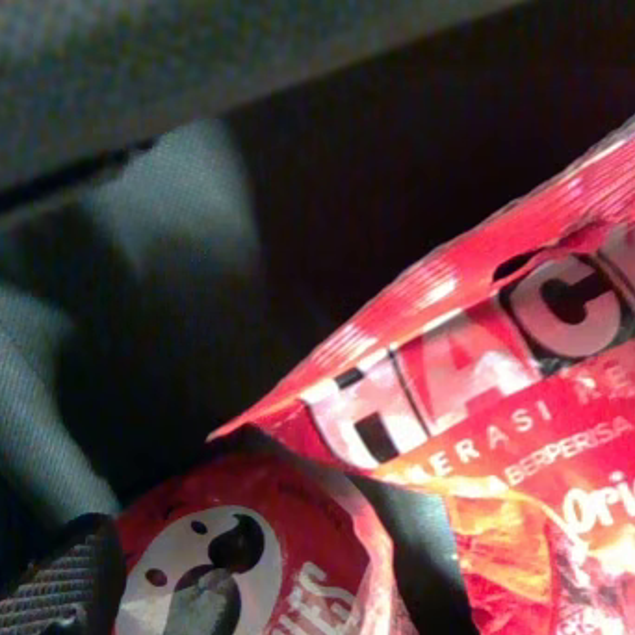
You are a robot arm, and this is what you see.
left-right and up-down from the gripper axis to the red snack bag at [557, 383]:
right: 2.6 cm, then up: 2.4 cm
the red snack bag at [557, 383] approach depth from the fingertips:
1.0 cm
